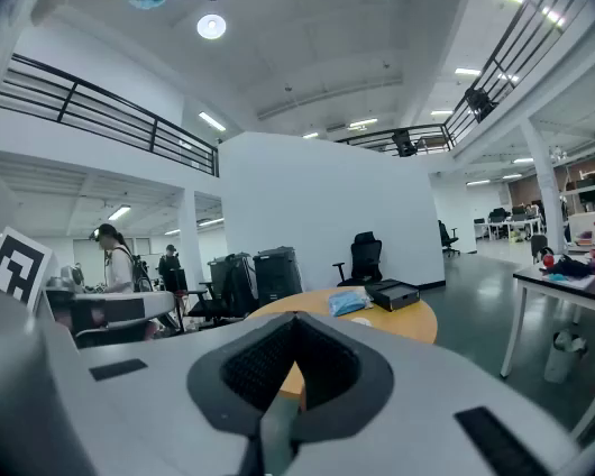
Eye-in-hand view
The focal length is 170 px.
I'd like to know how much farther pixel [340, 253] is than the blue packet located at [346, 301] from where the camera is. I need it in m.
Answer: 1.75
In this image, which is closer: the table located at [414, 327] or pixel [171, 199]?
Answer: table located at [414, 327]
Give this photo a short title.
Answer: Gripper in a spacious office
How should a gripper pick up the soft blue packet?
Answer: Grip it gently around its middle and lift slowly, so that it isn't crushed or torn.
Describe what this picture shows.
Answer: A gripper is in the foreground of a large, white-walled workspace with a rounded wooden table, black office chairs, railed upper levels and a couple of people on the left.
